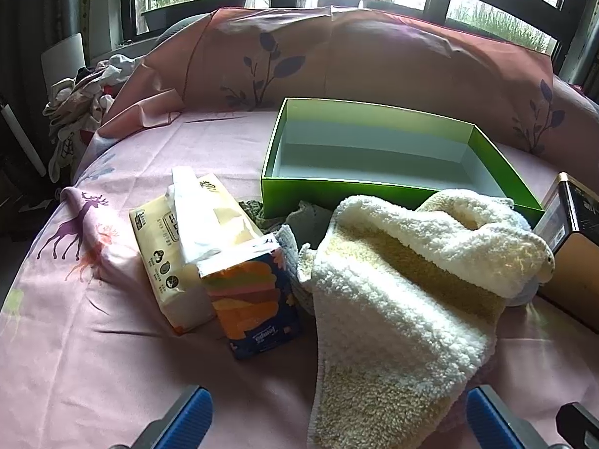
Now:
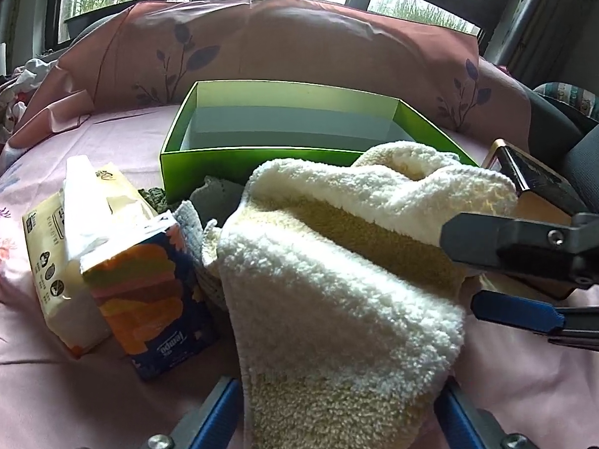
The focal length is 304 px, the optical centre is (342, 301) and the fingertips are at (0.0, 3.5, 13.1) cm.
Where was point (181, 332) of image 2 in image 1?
[274, 327]
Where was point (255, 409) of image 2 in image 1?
[324, 391]
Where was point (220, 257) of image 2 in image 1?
[313, 279]
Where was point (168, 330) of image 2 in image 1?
[264, 324]
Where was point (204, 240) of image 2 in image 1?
[299, 260]
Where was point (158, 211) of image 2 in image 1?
[257, 225]
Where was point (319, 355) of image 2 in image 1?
[377, 358]
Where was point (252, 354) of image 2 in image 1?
[329, 351]
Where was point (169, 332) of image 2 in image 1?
[264, 326]
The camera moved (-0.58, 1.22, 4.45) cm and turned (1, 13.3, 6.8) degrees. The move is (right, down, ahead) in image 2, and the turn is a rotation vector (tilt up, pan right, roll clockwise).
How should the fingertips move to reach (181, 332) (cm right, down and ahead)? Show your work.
Match in image 1: (274, 327)
Lens distortion: too large to triangulate
Estimated depth ~ 13.5 cm
Right of the camera ~ -8.0 cm
Down from the camera ~ 1.5 cm
From the fingertips = (right, down, depth) - fingertips = (-8.0, 1.5, 13.5) - (0.0, 3.5, 13.1) = (-8.0, -2.0, 0.4) cm
Would closing now pinch that exact spot? no
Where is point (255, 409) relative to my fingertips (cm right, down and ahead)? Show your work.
Match in image 1: (324, 391)
Lens distortion: small
Corrected for the turn = (324, 391) rotated by (-1, -13.3, -6.8) degrees = (263, 406)
Parallax in x = 263 - 255 = 8 px, too small to triangulate
Estimated depth ~ 11.8 cm
Right of the camera ~ -3.7 cm
Down from the camera ~ 4.5 cm
From the fingertips = (right, down, depth) - fingertips = (-3.7, 4.5, 11.8) - (0.0, 3.5, 13.1) = (-3.7, 1.0, -1.3) cm
Would closing now pinch that exact spot? maybe
